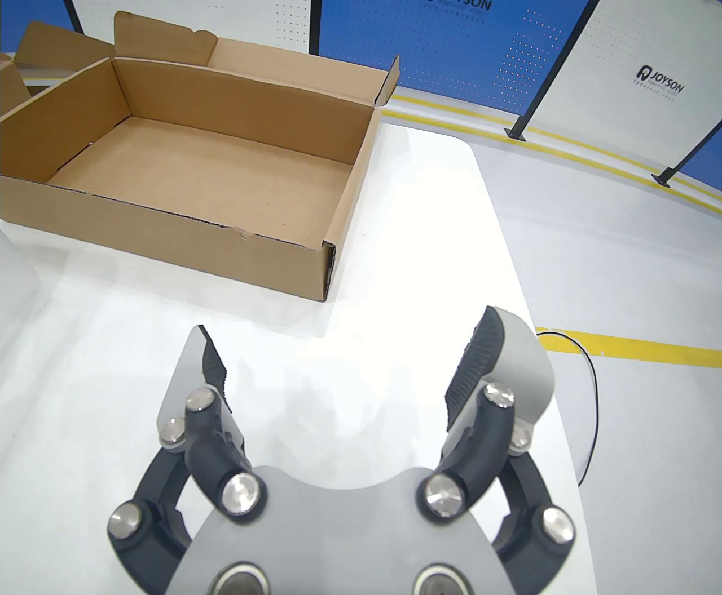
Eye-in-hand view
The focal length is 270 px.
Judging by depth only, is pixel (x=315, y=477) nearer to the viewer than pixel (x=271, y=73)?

yes

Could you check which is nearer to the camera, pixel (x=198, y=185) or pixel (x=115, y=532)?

pixel (x=115, y=532)

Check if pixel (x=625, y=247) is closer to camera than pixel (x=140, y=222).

no

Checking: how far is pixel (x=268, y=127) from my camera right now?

12.8 in

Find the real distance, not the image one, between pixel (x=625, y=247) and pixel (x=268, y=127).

80.2 in

